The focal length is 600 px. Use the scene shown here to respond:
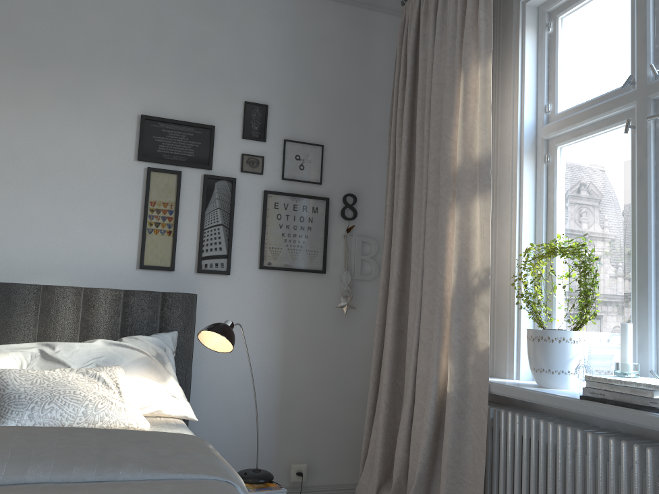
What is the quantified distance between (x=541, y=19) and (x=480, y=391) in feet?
5.23

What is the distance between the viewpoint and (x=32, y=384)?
6.67 ft

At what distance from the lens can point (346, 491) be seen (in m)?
3.14

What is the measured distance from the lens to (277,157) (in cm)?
320

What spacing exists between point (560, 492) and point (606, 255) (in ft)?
2.81

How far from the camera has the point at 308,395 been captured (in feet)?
10.3

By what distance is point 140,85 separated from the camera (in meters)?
2.98

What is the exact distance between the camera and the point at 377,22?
11.5 ft

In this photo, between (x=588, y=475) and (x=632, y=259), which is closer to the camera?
(x=588, y=475)

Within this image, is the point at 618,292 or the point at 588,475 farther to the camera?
the point at 618,292

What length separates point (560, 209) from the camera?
2448mm

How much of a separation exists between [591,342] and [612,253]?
0.34 meters

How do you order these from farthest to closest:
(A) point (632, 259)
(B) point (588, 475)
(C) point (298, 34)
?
1. (C) point (298, 34)
2. (A) point (632, 259)
3. (B) point (588, 475)

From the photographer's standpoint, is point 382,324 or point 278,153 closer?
point 382,324

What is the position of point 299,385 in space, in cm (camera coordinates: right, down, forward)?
(-16, 73, 313)

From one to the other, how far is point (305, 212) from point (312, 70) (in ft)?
2.62

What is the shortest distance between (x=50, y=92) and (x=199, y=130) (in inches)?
27.9

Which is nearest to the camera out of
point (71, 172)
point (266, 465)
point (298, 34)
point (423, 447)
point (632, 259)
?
point (632, 259)

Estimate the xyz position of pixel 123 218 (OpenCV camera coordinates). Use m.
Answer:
(-1.00, -0.14, 2.89)

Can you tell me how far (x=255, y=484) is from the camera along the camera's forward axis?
2593 millimetres

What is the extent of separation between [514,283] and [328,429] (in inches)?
54.3

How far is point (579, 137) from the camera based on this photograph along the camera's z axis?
92.9 inches

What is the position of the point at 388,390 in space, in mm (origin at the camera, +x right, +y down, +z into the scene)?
(271, 665, 2758)
